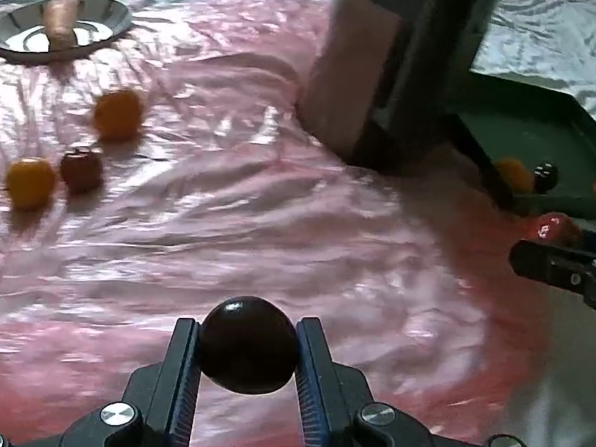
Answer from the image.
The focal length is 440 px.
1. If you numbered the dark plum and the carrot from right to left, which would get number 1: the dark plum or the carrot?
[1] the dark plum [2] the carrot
[1]
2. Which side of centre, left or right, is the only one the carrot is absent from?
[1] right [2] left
[1]
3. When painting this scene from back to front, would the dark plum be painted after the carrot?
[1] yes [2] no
[1]
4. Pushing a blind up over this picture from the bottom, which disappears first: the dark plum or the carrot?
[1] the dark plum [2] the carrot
[1]
